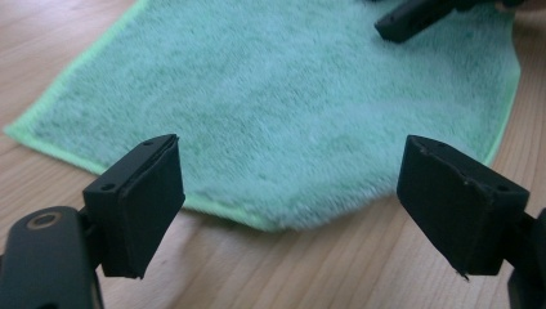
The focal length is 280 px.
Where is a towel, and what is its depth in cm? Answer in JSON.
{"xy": [292, 99], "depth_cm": 15.8}
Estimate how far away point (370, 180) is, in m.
0.132
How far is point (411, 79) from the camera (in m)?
0.178
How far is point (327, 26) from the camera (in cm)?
19.1
